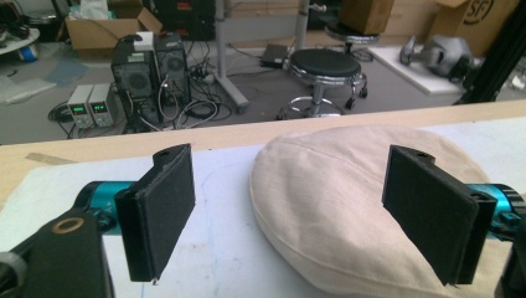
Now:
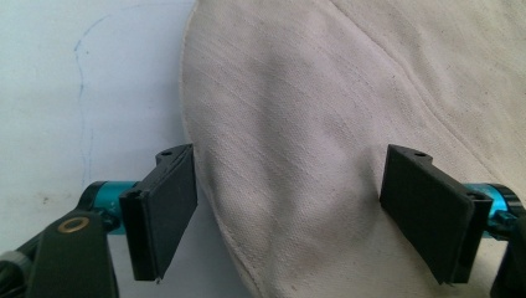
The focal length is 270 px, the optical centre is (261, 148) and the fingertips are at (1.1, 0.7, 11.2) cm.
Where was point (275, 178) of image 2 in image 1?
[303, 230]
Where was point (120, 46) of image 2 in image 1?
[219, 182]
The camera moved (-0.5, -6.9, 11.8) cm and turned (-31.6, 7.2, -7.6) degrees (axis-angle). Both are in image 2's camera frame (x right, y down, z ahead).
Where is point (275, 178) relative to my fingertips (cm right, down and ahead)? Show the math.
Match in image 1: (303, 230)
Lens distortion: small
Without the rotation = (303, 230) rotated by (31.6, -7.2, 7.6) degrees = (267, 80)
Disparity in y = 80 - 178 = -98 px
Pixels from centre = 80 - 148 = -68 px
Depth = (focal length * move down - pixels from centre * move ahead) / disparity = (270 * (-6.9) - (-68) * 11.8) / (-98) = (-1863 - (-802.4)) / (-98) = -1060.6 / (-98) = 10.8 cm
Right of the camera = (x - centre x) * depth / focal length = (275 - 261) * 10.8 / 270 = 0.6 cm
Down from the camera = (y - centre y) * depth / focal length = (178 - 148) * 10.8 / 270 = 1.2 cm
From the fingertips = (right, down, depth) - fingertips = (0.6, 1.2, 10.8) - (1.1, 0.7, 11.2) = (-0.5, 0.5, -0.4) cm
Would the fingertips close on that exact spot? yes
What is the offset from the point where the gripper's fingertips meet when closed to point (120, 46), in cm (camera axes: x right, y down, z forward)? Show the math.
Match in image 1: (219, 182)
Lens distortion: small
Without the rotation = (219, 182) rotated by (31.6, -7.2, 7.6) degrees = (183, 15)
Disparity in x = 183 - 120 = 63 px
Pixels from centre = 183 - 261 = -78 px
Depth = (focal length * move right - pixels from centre * move ahead) / disparity = (270 * (-0.5) - (-78) * 11.8) / 63 = (-135 - (-920.4)) / 63 = 785.4 / 63 = 12.5 cm
Right of the camera = (x - centre x) * depth / focal length = (120 - 261) * 12.5 / 270 = -6.5 cm
Down from the camera = (y - centre y) * depth / focal length = (46 - 148) * 12.5 / 270 = -4.7 cm
From the fingertips = (right, down, depth) - fingertips = (-6.5, -4.7, 12.5) - (1.1, 0.7, 11.2) = (-7.6, -5.4, 1.3) cm
Would the fingertips close on that exact spot? no
